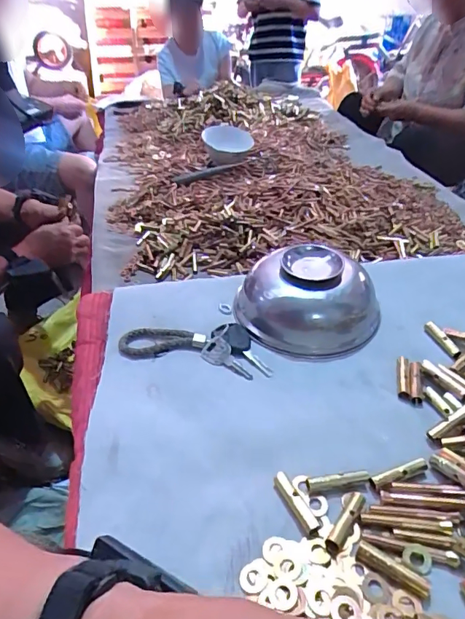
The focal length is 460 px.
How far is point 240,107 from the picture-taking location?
149.7 centimetres

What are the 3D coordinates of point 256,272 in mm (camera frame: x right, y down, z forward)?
(25, -38, 475)

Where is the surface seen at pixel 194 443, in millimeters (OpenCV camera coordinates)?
(-28, 99, 337)

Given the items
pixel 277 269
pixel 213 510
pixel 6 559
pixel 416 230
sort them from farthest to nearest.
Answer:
pixel 416 230 → pixel 277 269 → pixel 213 510 → pixel 6 559

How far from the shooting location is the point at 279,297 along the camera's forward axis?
0.44 m

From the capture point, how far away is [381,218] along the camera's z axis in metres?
0.97

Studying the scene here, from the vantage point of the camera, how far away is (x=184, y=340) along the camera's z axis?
0.42m

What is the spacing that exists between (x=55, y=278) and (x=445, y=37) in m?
1.79

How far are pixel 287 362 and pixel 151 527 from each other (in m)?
0.18

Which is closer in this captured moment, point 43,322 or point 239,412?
point 239,412

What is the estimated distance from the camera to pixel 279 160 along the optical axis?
4.387ft

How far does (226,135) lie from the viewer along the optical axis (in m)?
1.24

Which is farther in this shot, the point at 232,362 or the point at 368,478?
the point at 232,362

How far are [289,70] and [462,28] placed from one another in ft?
2.87

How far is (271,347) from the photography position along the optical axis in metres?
0.42

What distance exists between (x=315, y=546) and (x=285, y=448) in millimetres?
71

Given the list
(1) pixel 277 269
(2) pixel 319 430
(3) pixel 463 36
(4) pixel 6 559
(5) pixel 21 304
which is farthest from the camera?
(3) pixel 463 36

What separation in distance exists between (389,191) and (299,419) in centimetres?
98.1

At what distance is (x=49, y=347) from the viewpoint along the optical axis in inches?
46.37

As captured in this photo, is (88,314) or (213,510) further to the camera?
(88,314)

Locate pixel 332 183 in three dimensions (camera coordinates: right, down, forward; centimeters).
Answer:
(24.5, -30.8, 112.6)

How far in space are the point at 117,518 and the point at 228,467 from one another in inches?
3.19

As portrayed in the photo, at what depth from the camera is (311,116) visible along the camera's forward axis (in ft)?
5.92
